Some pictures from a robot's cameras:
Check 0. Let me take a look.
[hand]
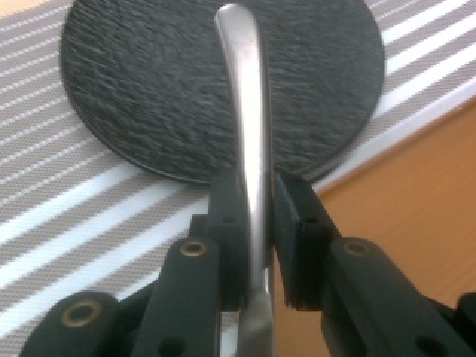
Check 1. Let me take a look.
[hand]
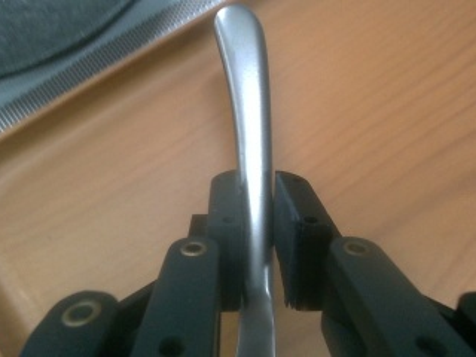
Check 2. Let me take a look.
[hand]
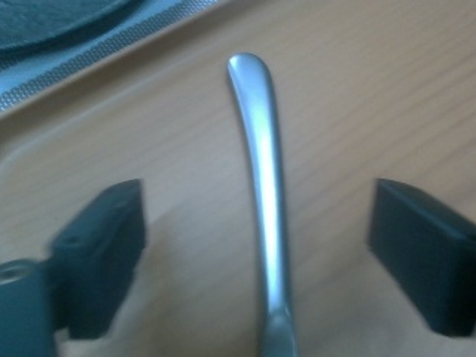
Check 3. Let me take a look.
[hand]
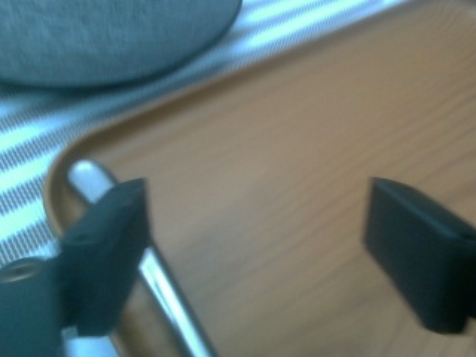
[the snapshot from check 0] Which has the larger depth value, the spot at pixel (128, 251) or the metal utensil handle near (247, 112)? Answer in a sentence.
Of the two, the spot at pixel (128, 251) and the metal utensil handle near (247, 112), the farther is the spot at pixel (128, 251).

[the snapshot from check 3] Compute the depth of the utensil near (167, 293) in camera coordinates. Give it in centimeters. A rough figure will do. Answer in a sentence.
Relative to the camera, the utensil near (167, 293) sits at a depth of 13 cm.

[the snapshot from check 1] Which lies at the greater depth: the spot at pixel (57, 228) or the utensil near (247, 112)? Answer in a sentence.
In terms of distance to the camera, between the spot at pixel (57, 228) and the utensil near (247, 112) the larger belongs to the spot at pixel (57, 228).

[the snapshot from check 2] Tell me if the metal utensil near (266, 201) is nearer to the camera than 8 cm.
nope

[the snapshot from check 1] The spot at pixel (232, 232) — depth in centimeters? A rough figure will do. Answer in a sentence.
The z-distance from the camera to the spot at pixel (232, 232) is 8 cm.

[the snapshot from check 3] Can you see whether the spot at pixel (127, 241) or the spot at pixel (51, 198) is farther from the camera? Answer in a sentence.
From the camera's viewpoint, the farther of the spot at pixel (127, 241) and the spot at pixel (51, 198) is the spot at pixel (51, 198).

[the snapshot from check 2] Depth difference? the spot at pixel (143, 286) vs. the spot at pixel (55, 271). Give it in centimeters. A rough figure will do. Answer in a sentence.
Depth-wise, the spot at pixel (143, 286) exceeds the spot at pixel (55, 271) by 5 cm.

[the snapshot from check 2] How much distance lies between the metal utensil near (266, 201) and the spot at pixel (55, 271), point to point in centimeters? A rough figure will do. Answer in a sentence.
As the crow flies, the metal utensil near (266, 201) to the spot at pixel (55, 271) is 8 cm.

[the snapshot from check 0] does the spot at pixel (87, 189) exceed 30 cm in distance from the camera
nope

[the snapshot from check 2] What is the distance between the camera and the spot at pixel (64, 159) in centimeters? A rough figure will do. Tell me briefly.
The depth of the spot at pixel (64, 159) is 12 cm.

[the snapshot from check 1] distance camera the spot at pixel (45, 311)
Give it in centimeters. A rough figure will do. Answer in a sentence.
The distance from the camera to the spot at pixel (45, 311) comes out to 12 cm.

